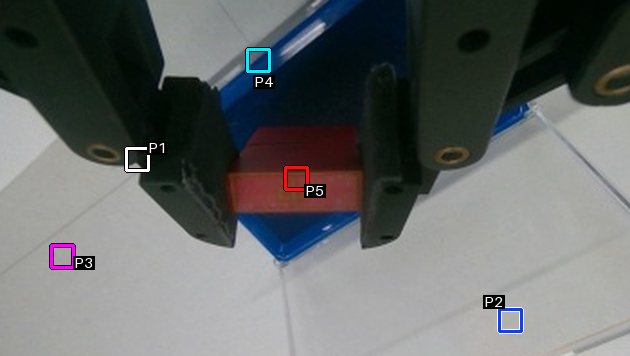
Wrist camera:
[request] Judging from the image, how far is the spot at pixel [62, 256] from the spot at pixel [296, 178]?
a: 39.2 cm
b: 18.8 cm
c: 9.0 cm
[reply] b
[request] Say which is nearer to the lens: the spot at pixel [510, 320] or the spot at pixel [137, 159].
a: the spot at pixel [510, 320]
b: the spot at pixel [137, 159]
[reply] b
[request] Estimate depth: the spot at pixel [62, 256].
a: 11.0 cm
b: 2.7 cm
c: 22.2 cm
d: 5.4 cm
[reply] c
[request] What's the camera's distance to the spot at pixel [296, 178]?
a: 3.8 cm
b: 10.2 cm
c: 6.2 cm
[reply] b
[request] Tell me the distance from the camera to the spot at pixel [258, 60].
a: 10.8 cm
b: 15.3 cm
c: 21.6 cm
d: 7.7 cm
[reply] b
